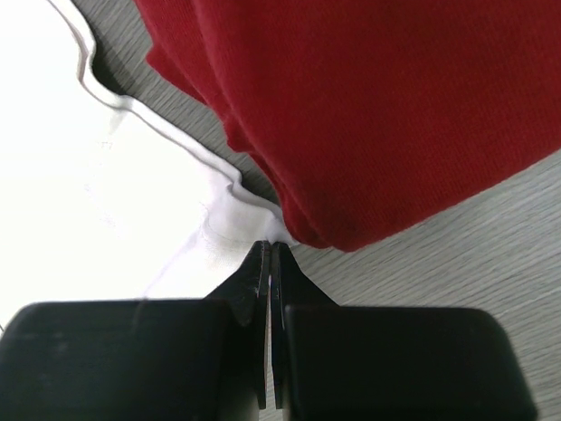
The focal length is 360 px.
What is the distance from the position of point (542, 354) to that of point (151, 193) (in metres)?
0.191

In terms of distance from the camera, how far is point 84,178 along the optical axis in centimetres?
19.4

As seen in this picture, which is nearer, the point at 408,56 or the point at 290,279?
the point at 408,56

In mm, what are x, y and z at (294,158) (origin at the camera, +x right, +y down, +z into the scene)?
(3, -10, 69)

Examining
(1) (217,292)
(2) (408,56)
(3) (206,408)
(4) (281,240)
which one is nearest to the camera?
(3) (206,408)

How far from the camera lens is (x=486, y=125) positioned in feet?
0.207

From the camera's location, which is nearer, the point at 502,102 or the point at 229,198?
the point at 502,102

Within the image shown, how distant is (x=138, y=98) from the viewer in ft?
0.576

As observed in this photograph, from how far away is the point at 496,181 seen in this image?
70mm

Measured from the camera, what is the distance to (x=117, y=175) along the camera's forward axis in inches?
7.37

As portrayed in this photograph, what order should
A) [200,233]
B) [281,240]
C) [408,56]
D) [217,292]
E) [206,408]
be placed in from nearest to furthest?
[206,408], [408,56], [217,292], [281,240], [200,233]

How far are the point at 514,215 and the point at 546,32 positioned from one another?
0.098 m

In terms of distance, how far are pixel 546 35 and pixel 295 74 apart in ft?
0.134

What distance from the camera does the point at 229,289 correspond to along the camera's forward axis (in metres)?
0.092

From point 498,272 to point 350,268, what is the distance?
0.194ft

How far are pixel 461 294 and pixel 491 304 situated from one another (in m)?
0.012

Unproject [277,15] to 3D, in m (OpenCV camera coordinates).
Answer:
(-0.001, -0.035, 0.062)

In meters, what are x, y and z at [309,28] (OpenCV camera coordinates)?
(0.005, -0.032, 0.062)

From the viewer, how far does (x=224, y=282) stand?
98mm

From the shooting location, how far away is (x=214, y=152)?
0.556ft

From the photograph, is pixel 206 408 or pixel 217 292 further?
pixel 217 292

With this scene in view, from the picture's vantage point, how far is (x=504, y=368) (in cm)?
3.1

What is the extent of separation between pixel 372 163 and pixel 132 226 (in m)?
0.161
